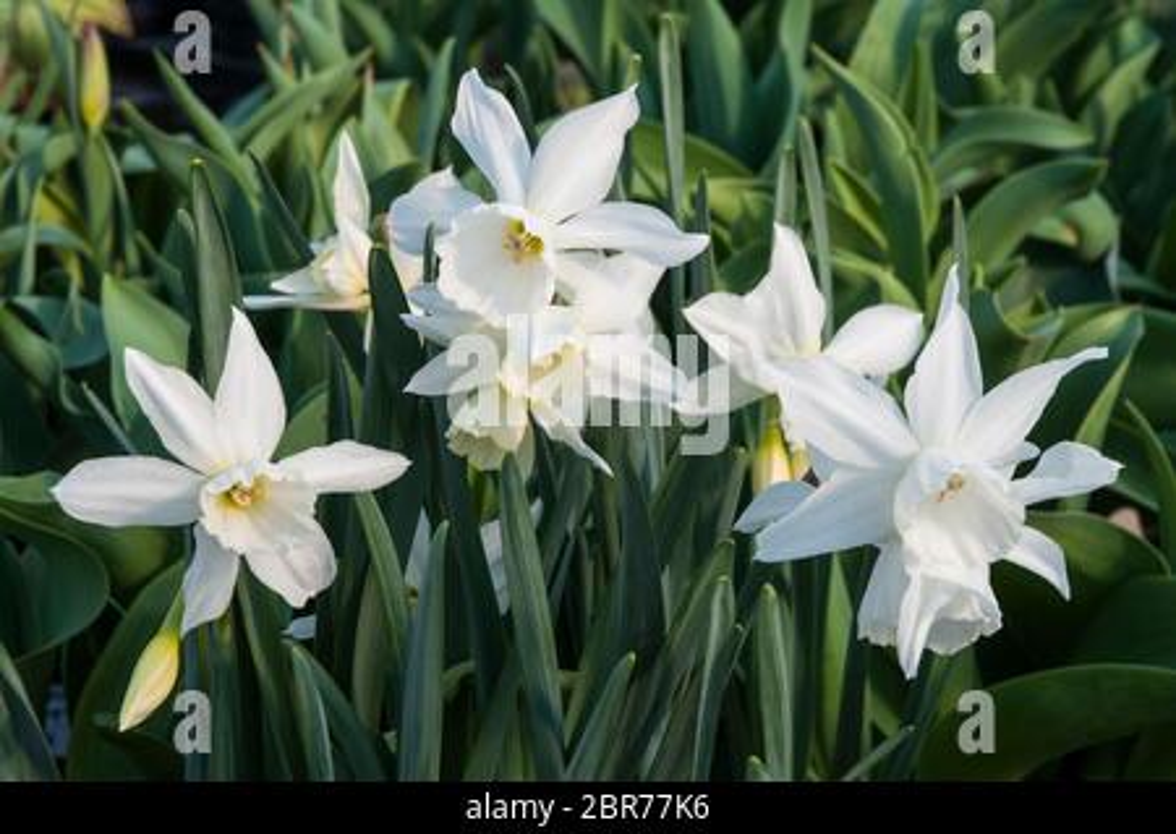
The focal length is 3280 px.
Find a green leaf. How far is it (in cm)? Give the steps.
Pixel: (531, 623)
Edge pixels: (508, 458), (555, 777)
Size in the image = √((555 − 508)² + (777 − 458)²) = 322 px
Actual size ≈ 6.9 cm
Depth = focal length × actual size / size in the image = 3280 × 6.9 / 322 = 70.3 cm
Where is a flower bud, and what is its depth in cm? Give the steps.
Pixel: (152, 675)
Edge pixels: (124, 730), (179, 607)
Size in the image = √((179 − 124)² + (730 − 607)²) = 135 px
Actual size ≈ 2.9 cm
Depth = focal length × actual size / size in the image = 3280 × 2.9 / 135 = 70.5 cm
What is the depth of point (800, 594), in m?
0.775
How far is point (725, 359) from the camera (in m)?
0.701
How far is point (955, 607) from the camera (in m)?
0.666
